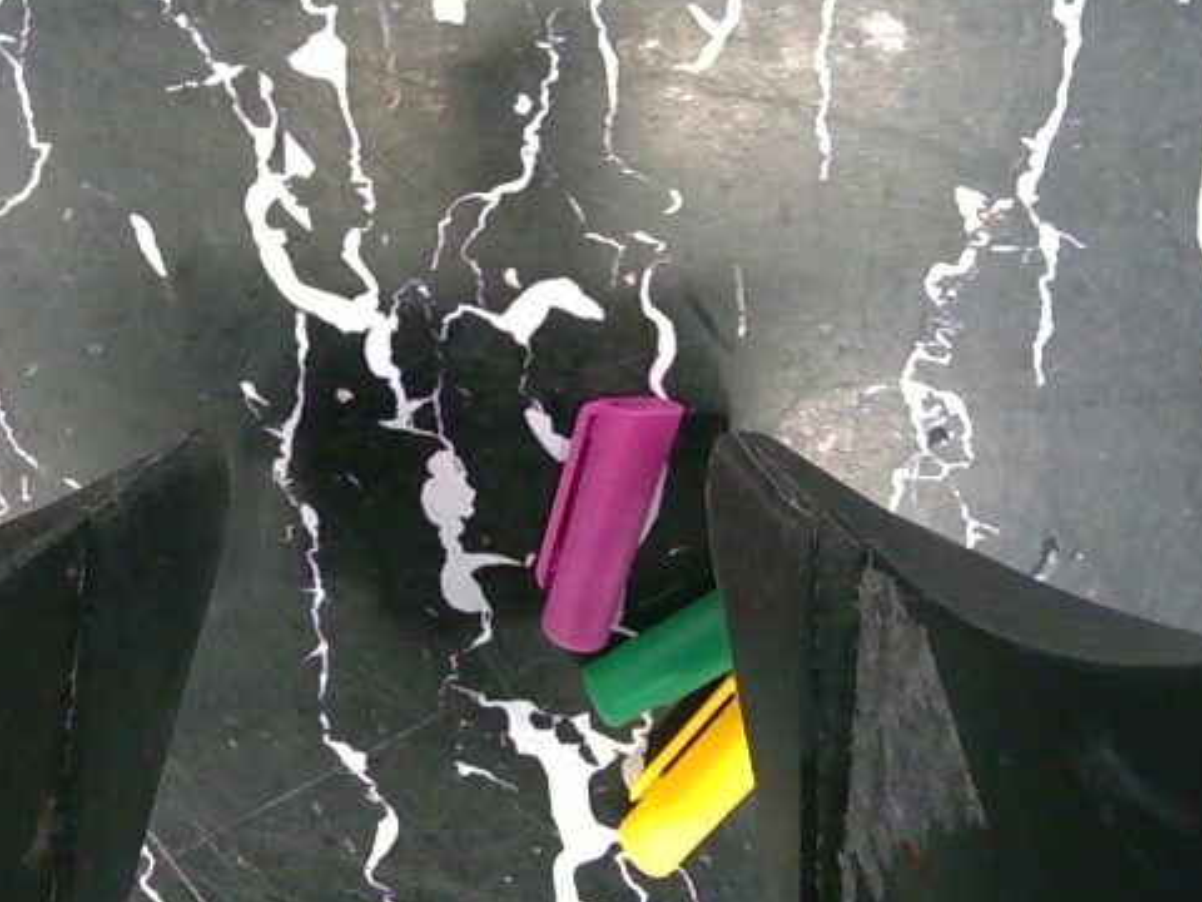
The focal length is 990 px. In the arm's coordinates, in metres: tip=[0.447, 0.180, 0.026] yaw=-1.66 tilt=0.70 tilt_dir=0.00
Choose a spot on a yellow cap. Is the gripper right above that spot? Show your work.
Yellow cap: pixel (694, 785)
Where the gripper would land: (471, 433)
Gap right in the image ≈ 0.037 m
Gap up in the image ≈ -0.058 m
Image right, in the arm's axes = (cos(yaw), sin(yaw)) = (cos(-1.66), sin(-1.66)) = (-0.089, -0.996)
Image up, in the arm's axes = (-sin(yaw), cos(yaw)) = (0.996, -0.089)
Move = gap right × image right + gap up × image up = 0.037 × (-0.089, -0.996) + (-0.058) × (0.996, -0.089) = (-0.061, -0.032) m
Goal = tip + move = (0.447, 0.180) + (-0.061, -0.032) = (0.386, 0.148) m
Length of the move = √((-0.061)² + (-0.032)²) = 0.069 m
Lined up (within 0.02 m)? 0.069 ≥ 0.02, so no
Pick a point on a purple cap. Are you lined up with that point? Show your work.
Purple cap: pixel (622, 447)
Where the gripper would land: (471, 433)
Gap right in the image ≈ 0.023 m
Gap up in the image ≈ 0.001 m
Image right, in the arm's axes = (cos(yaw), sin(yaw)) = (cos(-1.66), sin(-1.66)) = (-0.089, -0.996)
Image up, in the arm's axes = (-sin(yaw), cos(yaw)) = (0.996, -0.089)
Move = gap right × image right + gap up × image up = 0.023 × (-0.089, -0.996) + 0.001 × (0.996, -0.089) = (-0.001, -0.023) m
Goal = tip + move = (0.447, 0.180) + (-0.001, -0.023) = (0.446, 0.157) m
Length of the move = √((-0.001)² + (-0.023)²) = 0.023 m
Lined up (within 0.02 m)? 0.023 ≥ 0.02, so no
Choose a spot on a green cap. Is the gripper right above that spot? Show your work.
Green cap: pixel (682, 652)
Where the gripper would land: (471, 433)
Gap right in the image ≈ 0.034 m
Gap up in the image ≈ -0.033 m
Image right, in the arm's axes = (cos(yaw), sin(yaw)) = (cos(-1.66), sin(-1.66)) = (-0.089, -0.996)
Image up, in the arm's axes = (-sin(yaw), cos(yaw)) = (0.996, -0.089)
Move = gap right × image right + gap up × image up = 0.034 × (-0.089, -0.996) + (-0.033) × (0.996, -0.089) = (-0.036, -0.031) m
Goal = tip + move = (0.447, 0.180) + (-0.036, -0.031) = (0.411, 0.149) m
Length of the move = √((-0.036)² + (-0.031)²) = 0.048 m
Lined up (within 0.02 m)? 0.048 ≥ 0.02, so no
